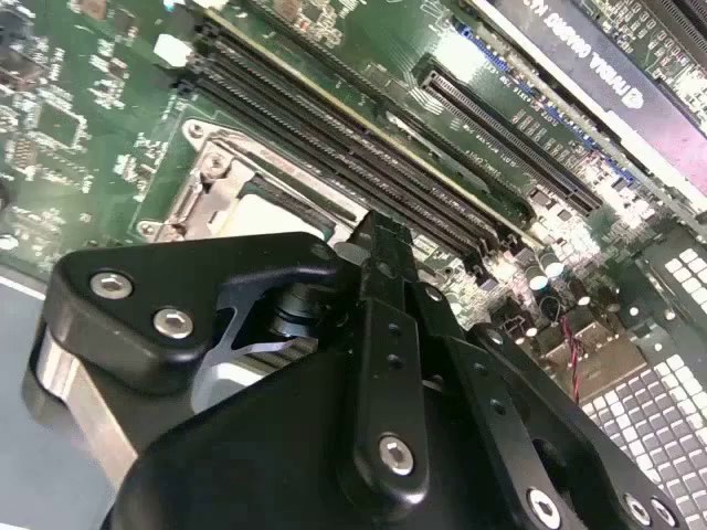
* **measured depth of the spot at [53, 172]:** 20.2cm.
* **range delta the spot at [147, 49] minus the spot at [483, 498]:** 9.9cm.
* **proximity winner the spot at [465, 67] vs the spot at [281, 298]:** The spot at [281, 298].
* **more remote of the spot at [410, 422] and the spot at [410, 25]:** The spot at [410, 25].
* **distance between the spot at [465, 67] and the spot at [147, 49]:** 12.5cm.
